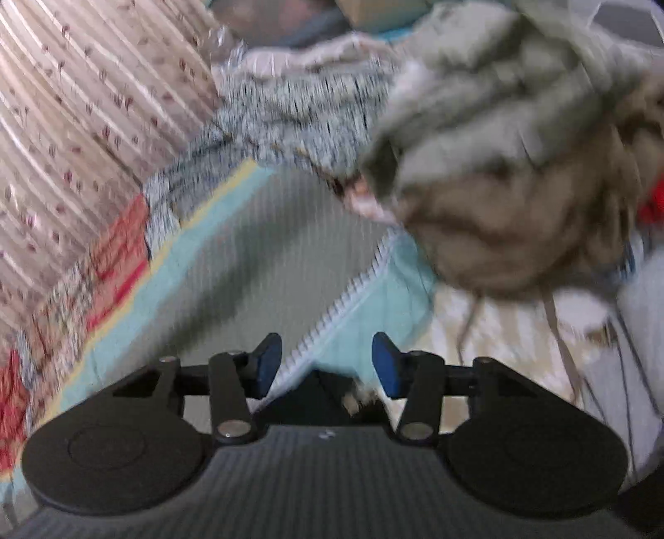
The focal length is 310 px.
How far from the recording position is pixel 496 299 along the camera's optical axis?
0.248 m

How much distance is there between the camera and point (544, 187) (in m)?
0.161

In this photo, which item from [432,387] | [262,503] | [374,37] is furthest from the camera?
[374,37]

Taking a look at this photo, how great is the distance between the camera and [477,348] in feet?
0.770

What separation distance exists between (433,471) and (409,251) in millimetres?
302

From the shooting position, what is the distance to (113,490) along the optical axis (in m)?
0.032

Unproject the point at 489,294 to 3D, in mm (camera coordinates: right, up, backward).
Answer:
(147, -24, -252)

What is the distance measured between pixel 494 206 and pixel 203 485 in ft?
0.720

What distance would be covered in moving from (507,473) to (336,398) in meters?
0.245

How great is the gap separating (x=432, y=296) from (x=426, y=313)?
0.019 meters

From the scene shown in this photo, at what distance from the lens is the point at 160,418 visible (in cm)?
5.5

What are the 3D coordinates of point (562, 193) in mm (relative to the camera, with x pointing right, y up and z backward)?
(152, 48, -153)

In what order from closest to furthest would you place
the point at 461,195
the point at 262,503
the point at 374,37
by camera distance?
the point at 262,503, the point at 461,195, the point at 374,37

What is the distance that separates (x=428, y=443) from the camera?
2.05 inches

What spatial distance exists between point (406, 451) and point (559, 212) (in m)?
0.188

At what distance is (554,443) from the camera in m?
0.042

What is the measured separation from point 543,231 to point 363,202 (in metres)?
0.247

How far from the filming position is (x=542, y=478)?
1.35 inches

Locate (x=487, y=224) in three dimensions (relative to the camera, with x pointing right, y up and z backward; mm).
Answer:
(115, 31, -199)

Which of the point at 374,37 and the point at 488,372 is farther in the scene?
the point at 374,37

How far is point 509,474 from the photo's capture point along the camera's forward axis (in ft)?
0.125

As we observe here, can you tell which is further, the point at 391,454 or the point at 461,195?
the point at 461,195
